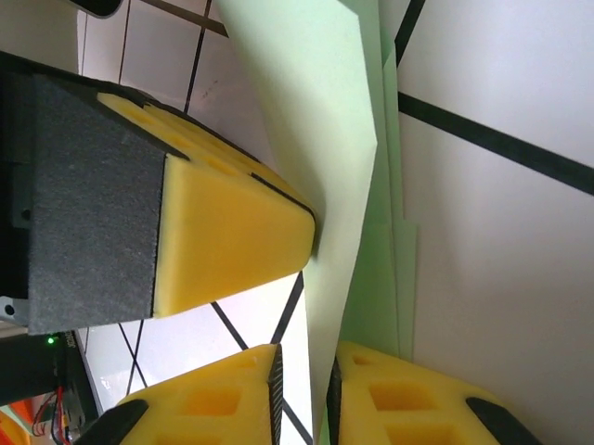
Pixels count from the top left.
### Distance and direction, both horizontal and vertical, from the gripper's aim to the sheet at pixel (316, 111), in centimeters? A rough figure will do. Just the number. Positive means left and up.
[+0, +6]

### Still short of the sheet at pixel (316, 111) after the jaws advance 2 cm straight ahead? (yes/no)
yes

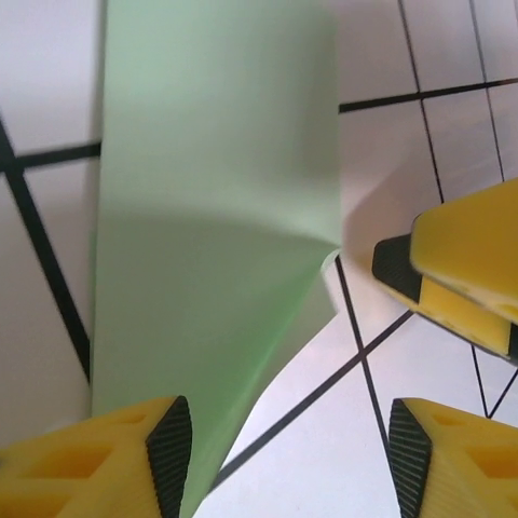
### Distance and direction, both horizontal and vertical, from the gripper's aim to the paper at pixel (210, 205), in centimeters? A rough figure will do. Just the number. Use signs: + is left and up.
[+2, +3]

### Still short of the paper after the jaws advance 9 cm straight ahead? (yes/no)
no

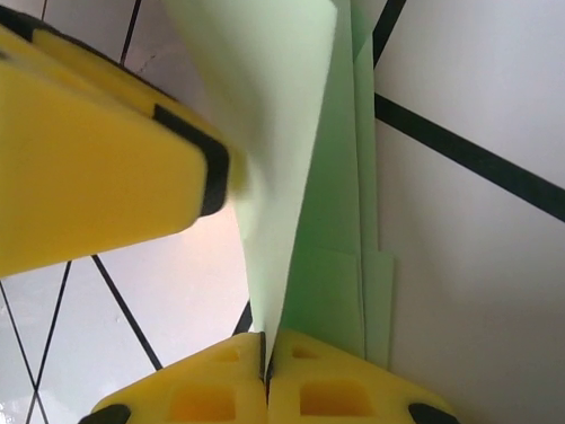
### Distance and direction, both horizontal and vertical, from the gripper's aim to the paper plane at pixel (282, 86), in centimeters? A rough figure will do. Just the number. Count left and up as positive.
[+0, +5]

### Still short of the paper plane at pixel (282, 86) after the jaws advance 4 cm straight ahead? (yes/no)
no

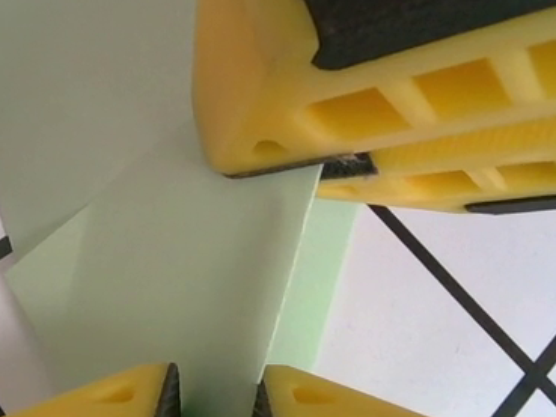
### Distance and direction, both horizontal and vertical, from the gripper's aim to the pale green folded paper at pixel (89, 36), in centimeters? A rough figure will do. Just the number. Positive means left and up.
[+3, +4]

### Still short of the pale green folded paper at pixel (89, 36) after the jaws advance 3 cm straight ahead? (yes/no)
yes

